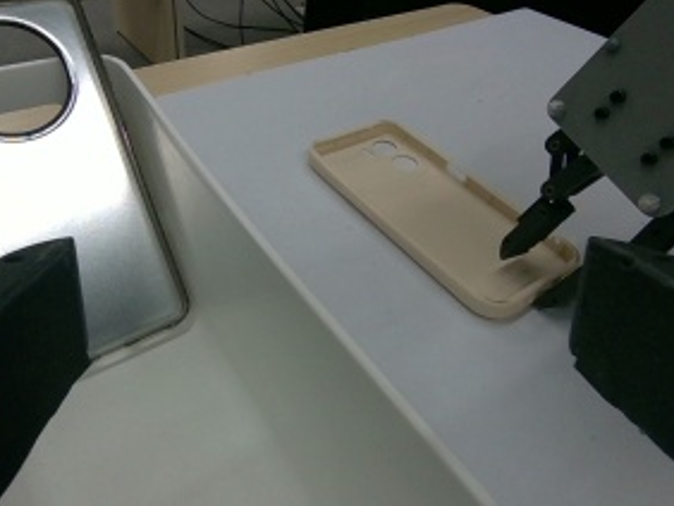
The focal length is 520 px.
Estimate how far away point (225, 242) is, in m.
0.182
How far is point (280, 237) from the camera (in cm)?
30.1
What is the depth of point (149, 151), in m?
0.234
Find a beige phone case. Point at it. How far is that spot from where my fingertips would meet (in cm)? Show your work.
Where the fingertips would meet: pixel (330, 254), depth ≈ 11.4 cm
Beige phone case: pixel (440, 213), depth ≈ 32.7 cm
Ahead = object depth − fingertip depth = 32.7 − 11.4 = 21.3 cm
Right of the fingertips ≈ 8.8 cm
Down from the fingertips ≈ -1.2 cm
Straight-line distance = √(ahead² + right² + down²) = √(21.3² + 8.8² + (-1.2)²) = 23.1 cm
